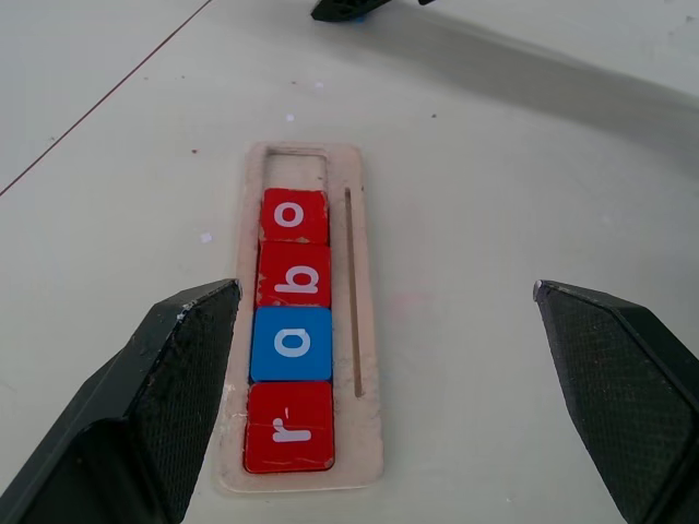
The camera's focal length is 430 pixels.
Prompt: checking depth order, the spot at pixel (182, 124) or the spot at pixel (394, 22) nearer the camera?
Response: the spot at pixel (182, 124)

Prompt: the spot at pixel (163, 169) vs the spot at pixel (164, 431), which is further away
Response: the spot at pixel (163, 169)

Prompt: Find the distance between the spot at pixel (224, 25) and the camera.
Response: 10.9in

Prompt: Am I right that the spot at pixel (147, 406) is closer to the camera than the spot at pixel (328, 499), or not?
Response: yes

